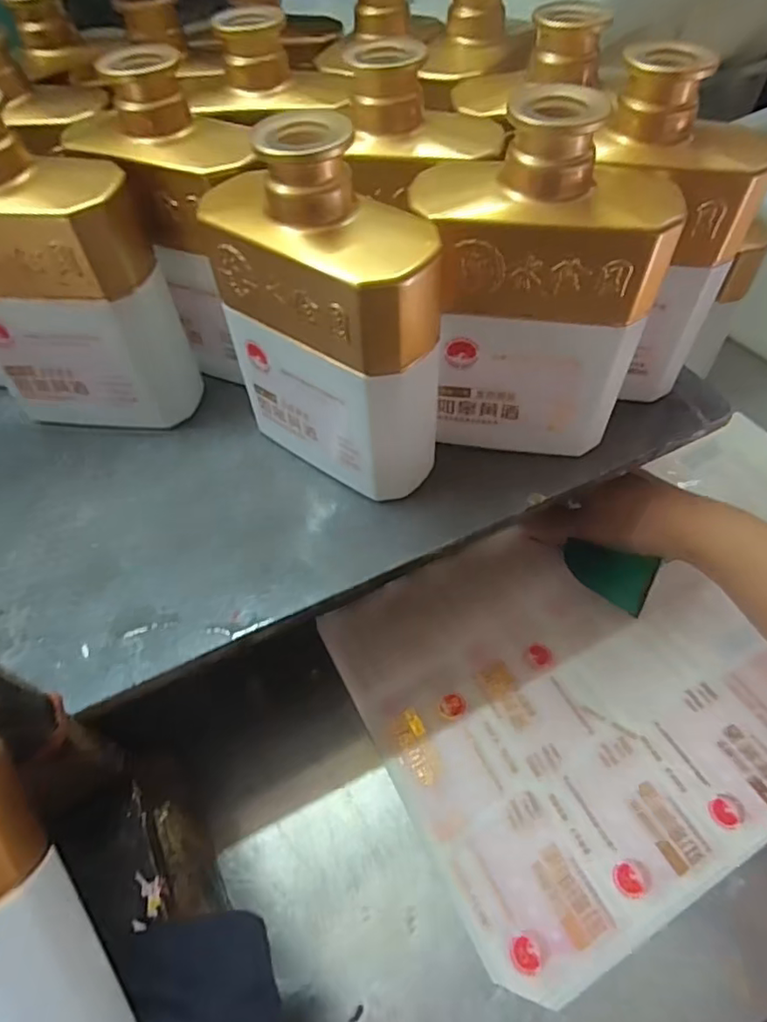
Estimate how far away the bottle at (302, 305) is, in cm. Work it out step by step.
Opposite edges: (282, 112), (392, 501)
Physical size ≈ 19.4 cm
Size in pixels = √((392 − 282)² + (501 − 112)²) = 404 px
Focal length ≈ 580 px
Distance from the camera = focal length × physical size ÷ size in pixels = 580 × 19.4 ÷ 404 = 27.9 cm
